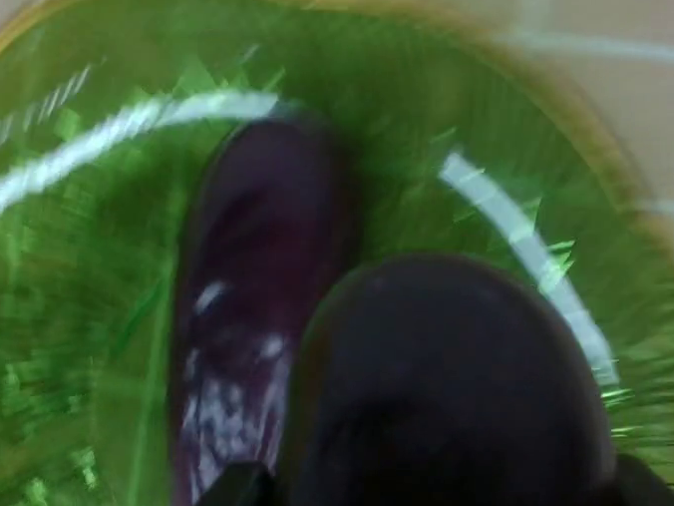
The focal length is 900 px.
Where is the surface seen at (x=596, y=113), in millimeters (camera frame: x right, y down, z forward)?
(70, -38, 242)

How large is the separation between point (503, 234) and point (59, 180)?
0.402ft

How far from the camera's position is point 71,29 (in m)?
0.239

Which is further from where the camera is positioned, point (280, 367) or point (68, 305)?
point (68, 305)

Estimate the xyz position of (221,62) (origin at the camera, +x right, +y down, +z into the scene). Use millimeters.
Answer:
(-30, -50, 243)

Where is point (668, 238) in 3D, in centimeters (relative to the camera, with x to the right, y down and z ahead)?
(8.9, -0.4, 23.7)

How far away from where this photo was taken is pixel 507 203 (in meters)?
0.233

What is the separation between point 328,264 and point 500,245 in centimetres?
4.5

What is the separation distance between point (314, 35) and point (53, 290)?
109 mm

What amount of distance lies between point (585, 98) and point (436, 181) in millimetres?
48

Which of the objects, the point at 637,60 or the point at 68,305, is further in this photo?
the point at 68,305

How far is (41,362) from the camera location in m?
0.281

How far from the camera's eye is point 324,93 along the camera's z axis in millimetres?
242

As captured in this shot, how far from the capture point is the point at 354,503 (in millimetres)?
94

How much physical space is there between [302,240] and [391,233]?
0.026 metres

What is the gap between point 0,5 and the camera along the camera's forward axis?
0.289 meters

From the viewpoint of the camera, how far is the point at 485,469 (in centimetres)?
9.4

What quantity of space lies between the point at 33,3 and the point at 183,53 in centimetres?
7.4

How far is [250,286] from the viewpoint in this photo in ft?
0.755

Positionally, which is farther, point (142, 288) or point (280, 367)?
point (142, 288)

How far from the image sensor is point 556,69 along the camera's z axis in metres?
0.245
